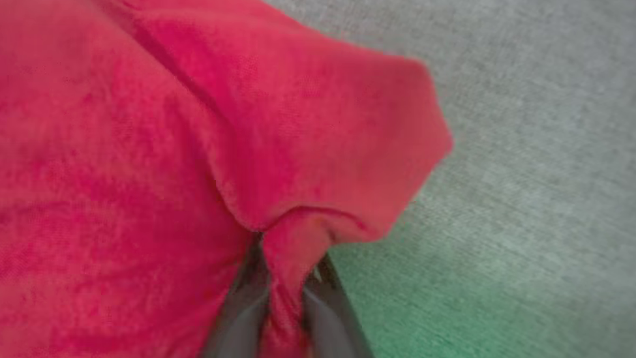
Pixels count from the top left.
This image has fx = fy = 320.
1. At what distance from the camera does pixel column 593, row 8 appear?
~10.6cm
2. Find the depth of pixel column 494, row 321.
~9.5cm
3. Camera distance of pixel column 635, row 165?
~10.1cm
